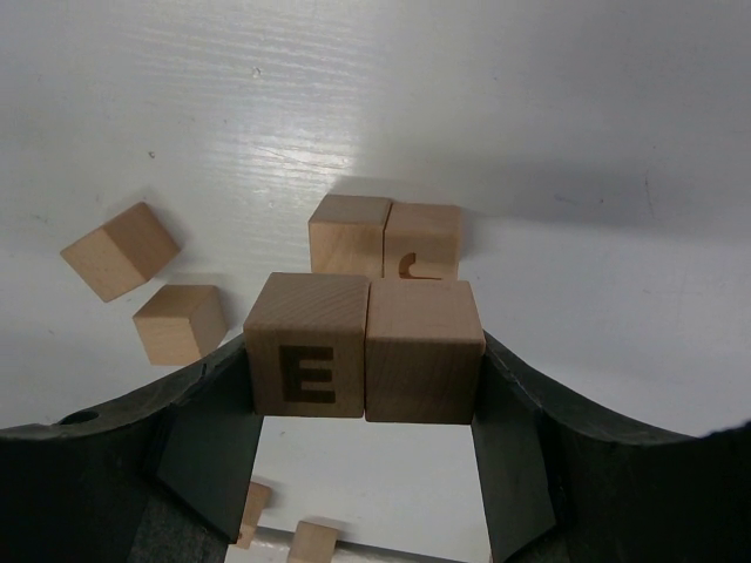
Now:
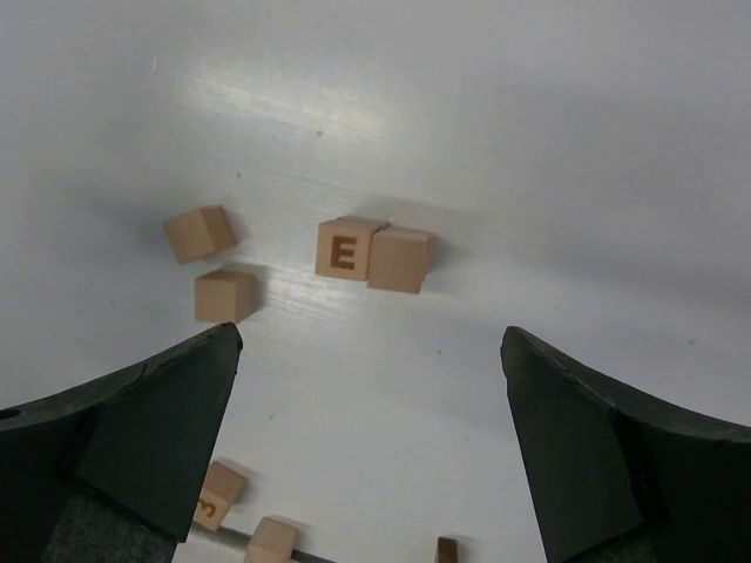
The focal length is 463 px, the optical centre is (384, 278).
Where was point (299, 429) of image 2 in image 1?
[318, 443]
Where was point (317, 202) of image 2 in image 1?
[277, 179]
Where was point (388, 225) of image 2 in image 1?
[391, 205]
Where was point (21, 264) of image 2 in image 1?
out of view
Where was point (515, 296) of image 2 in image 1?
[587, 278]
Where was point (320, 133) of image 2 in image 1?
[257, 68]
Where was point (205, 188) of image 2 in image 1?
[111, 178]
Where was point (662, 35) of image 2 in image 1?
out of view
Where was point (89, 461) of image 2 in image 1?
on the gripper
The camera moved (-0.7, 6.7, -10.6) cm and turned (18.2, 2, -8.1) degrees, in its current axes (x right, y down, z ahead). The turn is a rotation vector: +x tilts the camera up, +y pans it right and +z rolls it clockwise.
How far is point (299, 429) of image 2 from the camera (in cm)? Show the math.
Same point in image 1: (318, 443)
Lens distortion: small
Without the rotation = (318, 443) rotated by (-18.2, -2, 8.1) degrees = (248, 623)
Shift in y = 623 − 429 = 194 px
Pixels from centre = 623 − 278 = 345 px
Depth = (focal length × move down − pixels from centre × move ahead) ÷ shift = (463 × 6.7 − 345 × (-10.6)) ÷ 194 = (3102.1 − (-3657)) ÷ 194 = 6759.1 ÷ 194 = 34.8 cm
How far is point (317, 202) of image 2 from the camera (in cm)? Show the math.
Same point in image 1: (277, 179)
Lens distortion: small
Without the rotation = (277, 179) rotated by (-18.2, -2, 8.1) degrees = (267, 312)
Shift in y = 312 − 202 = 110 px
Pixels from centre = 312 − 278 = 34 px
Depth = (focal length × move down − pixels from centre × move ahead) ÷ shift = (463 × 6.7 − 34 × (-10.6)) ÷ 110 = (3102.1 − (-360.4)) ÷ 110 = 3462.5 ÷ 110 = 31.5 cm
